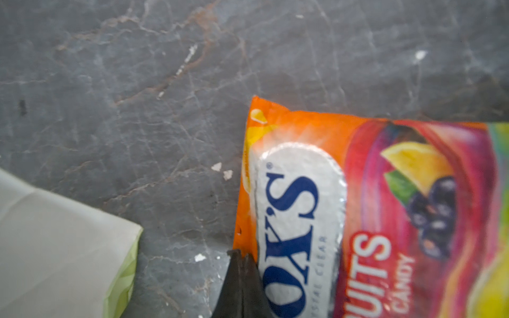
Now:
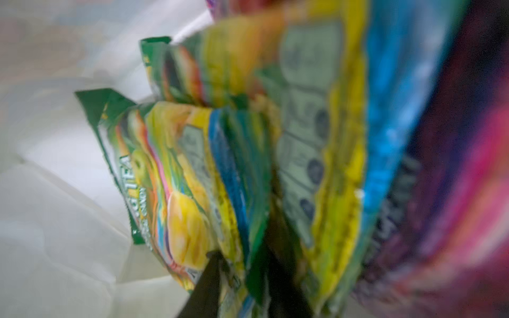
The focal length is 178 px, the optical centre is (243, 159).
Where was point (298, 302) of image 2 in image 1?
moved
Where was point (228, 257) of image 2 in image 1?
moved
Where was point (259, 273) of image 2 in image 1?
moved
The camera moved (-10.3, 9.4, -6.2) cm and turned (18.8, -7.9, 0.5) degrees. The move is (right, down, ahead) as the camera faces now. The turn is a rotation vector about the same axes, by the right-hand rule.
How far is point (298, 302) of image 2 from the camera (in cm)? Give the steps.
In image 1: it moved, so can't triangulate
Estimated depth ≈ 6.0 cm
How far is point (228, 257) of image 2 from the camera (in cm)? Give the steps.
In image 1: it moved, so can't triangulate
Estimated depth ≈ 7.8 cm
